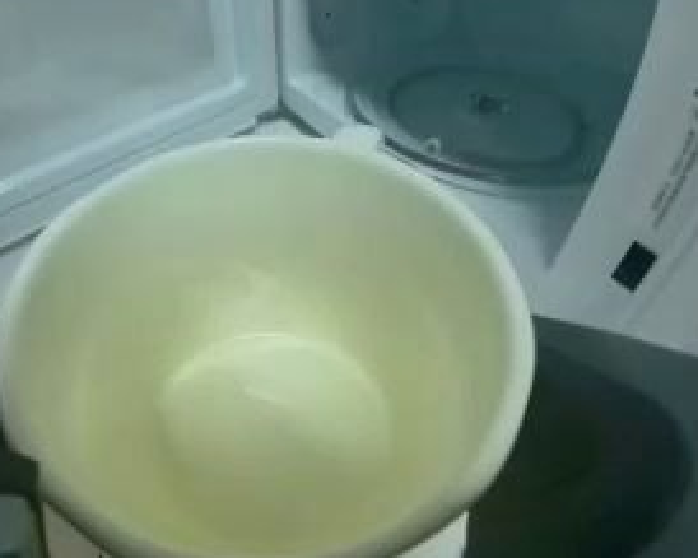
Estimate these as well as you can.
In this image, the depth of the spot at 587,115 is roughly 12.0 inches.
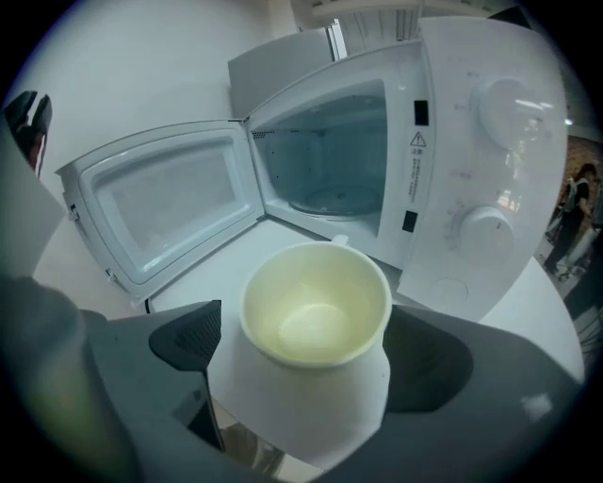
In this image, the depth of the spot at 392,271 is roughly 7.0 inches.
